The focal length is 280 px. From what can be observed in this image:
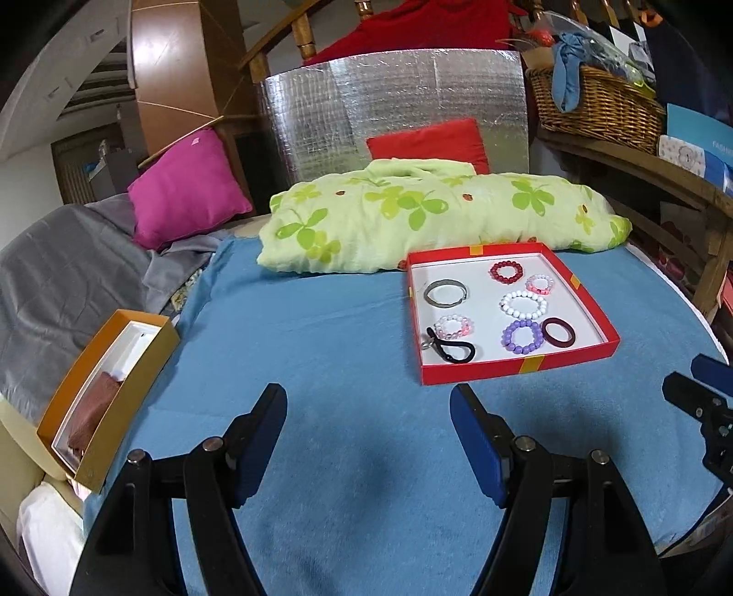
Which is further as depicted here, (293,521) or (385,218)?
(385,218)

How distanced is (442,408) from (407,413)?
0.04 metres

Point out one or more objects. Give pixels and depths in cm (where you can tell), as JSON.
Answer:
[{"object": "silver bangle", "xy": [445, 292]}, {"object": "orange box", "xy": [108, 394]}, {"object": "dark red ring bangle", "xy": [558, 333]}, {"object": "pink cushion", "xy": [188, 188], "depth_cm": 63.7}, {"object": "purple bead bracelet", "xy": [521, 336]}, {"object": "red tray", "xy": [518, 368], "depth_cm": 27.1}]

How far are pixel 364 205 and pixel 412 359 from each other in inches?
11.93

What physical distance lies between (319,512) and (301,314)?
310 millimetres

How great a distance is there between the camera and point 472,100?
0.75 m

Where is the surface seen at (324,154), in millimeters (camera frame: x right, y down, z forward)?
(-162, -617, 948)

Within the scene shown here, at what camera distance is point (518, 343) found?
0.31 metres

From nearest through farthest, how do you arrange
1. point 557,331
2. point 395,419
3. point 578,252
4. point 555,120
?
point 395,419
point 557,331
point 578,252
point 555,120

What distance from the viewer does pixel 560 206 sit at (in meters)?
0.42

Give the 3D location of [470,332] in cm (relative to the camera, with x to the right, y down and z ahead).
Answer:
(13.3, 2.2, 34.1)

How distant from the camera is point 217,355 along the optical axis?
1.342 ft

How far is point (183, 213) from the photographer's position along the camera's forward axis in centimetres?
64.1

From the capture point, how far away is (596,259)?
1.393 ft

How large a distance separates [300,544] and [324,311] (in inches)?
13.19

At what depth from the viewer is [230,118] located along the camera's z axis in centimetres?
70.4

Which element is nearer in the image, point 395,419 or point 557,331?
point 395,419

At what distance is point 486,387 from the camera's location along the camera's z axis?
0.908 feet
